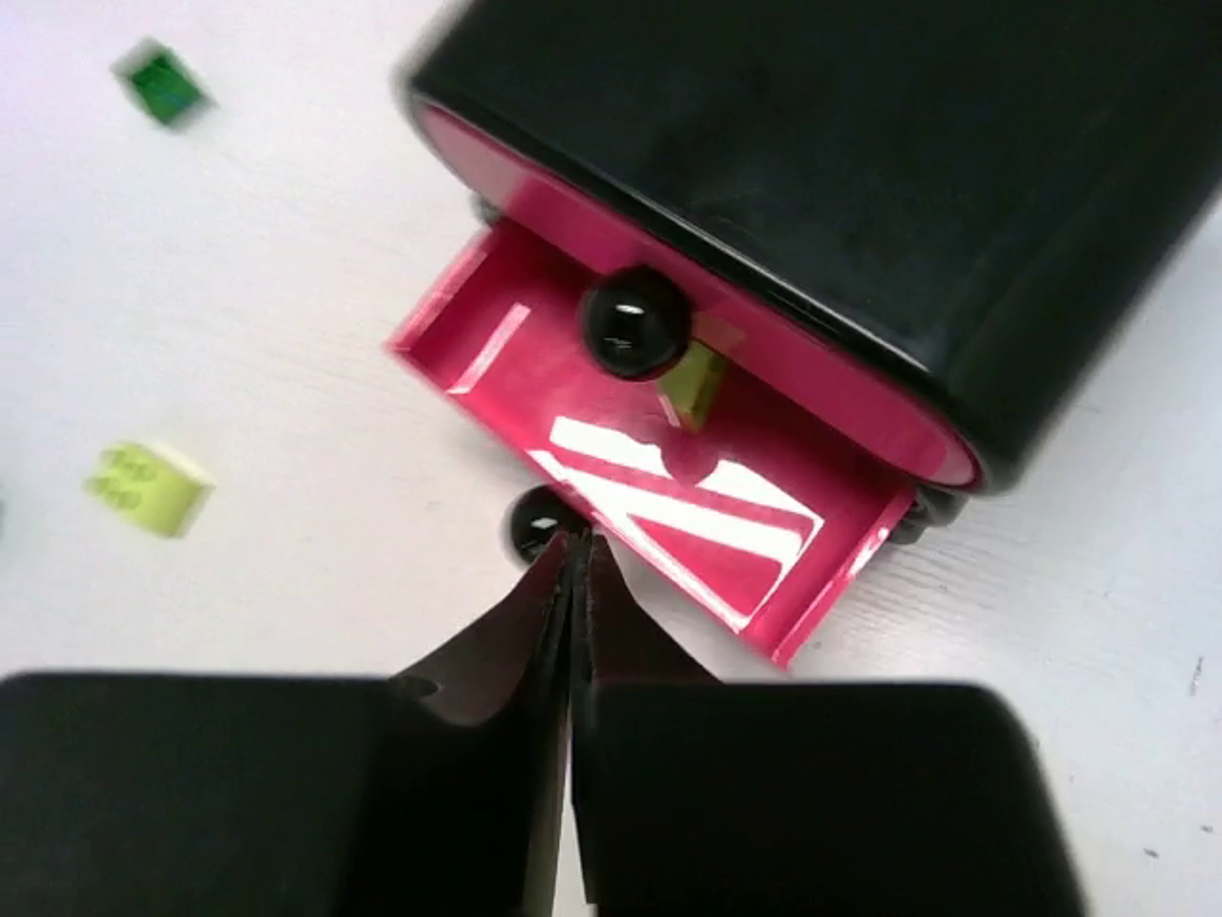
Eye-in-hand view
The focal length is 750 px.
Q: Can I get the width of the round black knob at (634,316)?
A: 28 millimetres
Q: In the actual world, the round black knob at (634,316) is how far from the small dark green brick at (155,75)?
A: 408 millimetres
Q: Tell which is farther away: the small dark green brick at (155,75) or the round black knob at (634,316).
A: the small dark green brick
